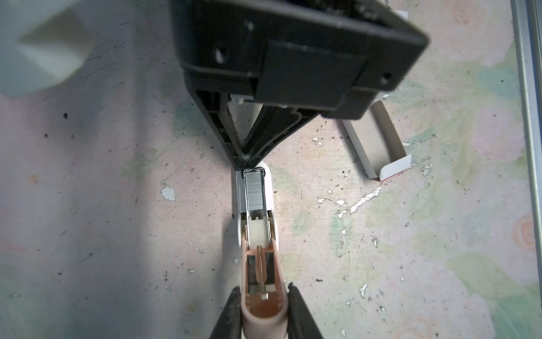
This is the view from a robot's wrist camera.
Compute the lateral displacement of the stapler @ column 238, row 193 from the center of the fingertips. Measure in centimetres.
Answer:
1.8 to the left
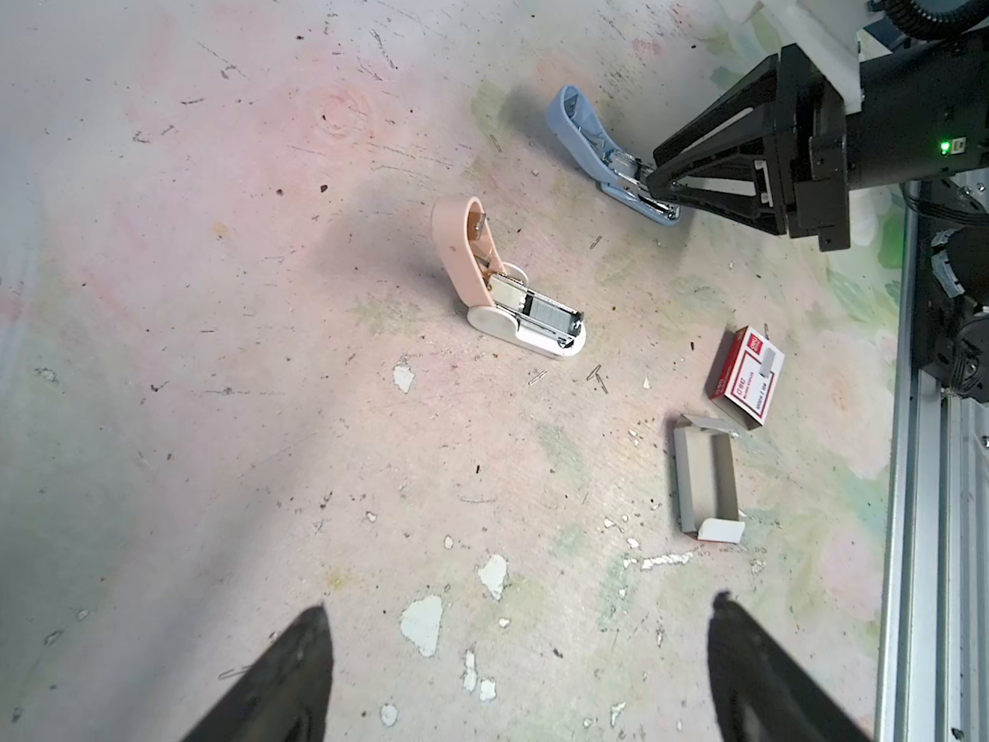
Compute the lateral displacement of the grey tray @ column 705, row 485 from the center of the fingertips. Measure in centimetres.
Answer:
10.6 to the right
